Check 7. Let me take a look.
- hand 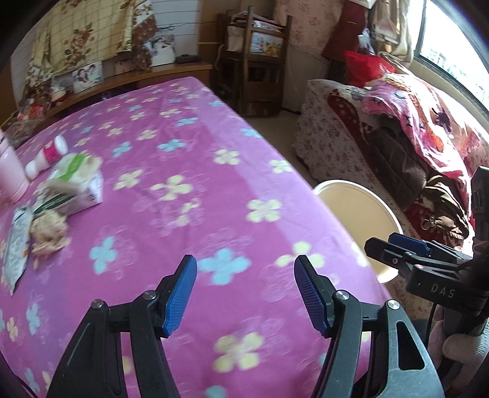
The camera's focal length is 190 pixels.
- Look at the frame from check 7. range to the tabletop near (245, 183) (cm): 23.9
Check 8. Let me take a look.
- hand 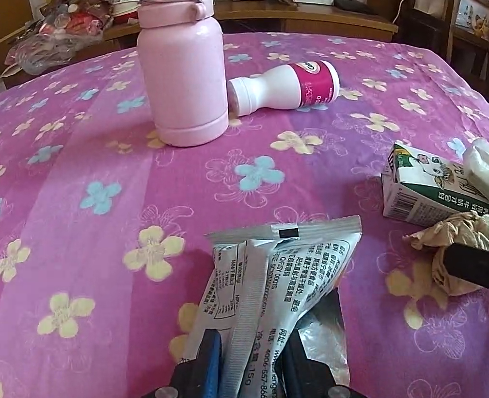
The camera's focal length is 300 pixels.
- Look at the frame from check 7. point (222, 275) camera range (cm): 16.3
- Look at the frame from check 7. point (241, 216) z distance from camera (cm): 20.7
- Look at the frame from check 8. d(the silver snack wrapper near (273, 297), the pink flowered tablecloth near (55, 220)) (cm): 19.5
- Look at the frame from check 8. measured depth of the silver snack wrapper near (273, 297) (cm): 10.7
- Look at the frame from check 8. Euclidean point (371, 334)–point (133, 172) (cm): 21.6
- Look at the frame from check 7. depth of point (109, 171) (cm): 23.0
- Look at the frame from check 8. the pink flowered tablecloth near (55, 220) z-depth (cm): 20.8
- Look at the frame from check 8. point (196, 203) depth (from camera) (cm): 21.1
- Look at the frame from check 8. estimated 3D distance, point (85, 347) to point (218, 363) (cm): 9.6
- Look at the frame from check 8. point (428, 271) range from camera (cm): 16.5
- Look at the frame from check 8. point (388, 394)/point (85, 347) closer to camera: point (388, 394)
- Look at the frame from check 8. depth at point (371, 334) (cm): 13.9
